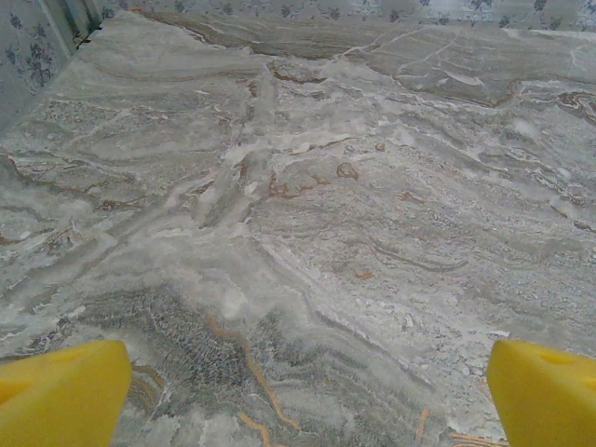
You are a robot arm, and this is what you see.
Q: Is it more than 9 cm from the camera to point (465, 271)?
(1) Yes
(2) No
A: (1)
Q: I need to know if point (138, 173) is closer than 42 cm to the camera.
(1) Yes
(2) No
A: (1)
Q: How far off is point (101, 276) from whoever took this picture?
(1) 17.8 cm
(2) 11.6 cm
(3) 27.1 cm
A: (1)
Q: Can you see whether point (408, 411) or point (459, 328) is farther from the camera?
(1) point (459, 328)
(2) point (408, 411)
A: (1)
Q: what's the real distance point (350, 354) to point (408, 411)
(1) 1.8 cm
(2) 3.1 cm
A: (2)
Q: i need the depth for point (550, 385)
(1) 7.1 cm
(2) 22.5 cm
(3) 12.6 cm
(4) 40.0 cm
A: (1)
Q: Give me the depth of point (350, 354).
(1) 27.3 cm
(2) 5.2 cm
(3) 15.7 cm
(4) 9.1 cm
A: (3)
